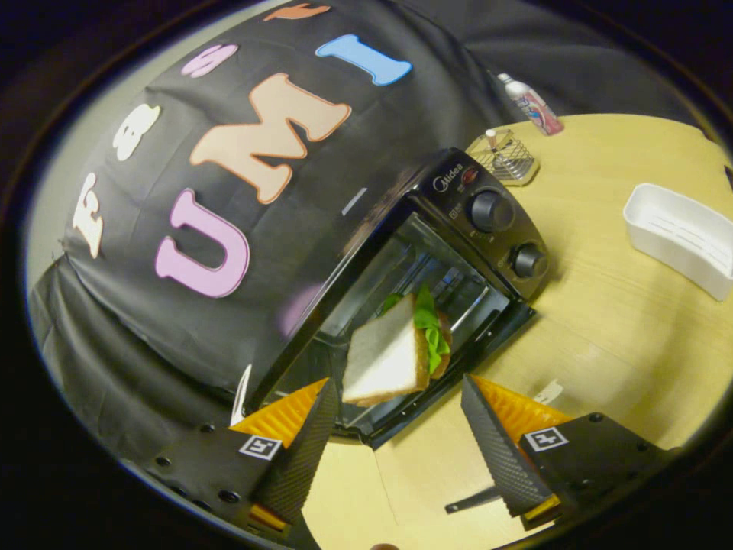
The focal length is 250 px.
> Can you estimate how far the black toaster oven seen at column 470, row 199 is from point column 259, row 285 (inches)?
25.2 inches
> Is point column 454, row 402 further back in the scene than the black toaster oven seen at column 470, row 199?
yes
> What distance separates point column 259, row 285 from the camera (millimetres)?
667 millimetres
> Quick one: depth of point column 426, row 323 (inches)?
7.3 inches
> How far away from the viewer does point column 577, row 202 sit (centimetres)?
24.2 centimetres
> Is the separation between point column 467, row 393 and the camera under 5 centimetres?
no
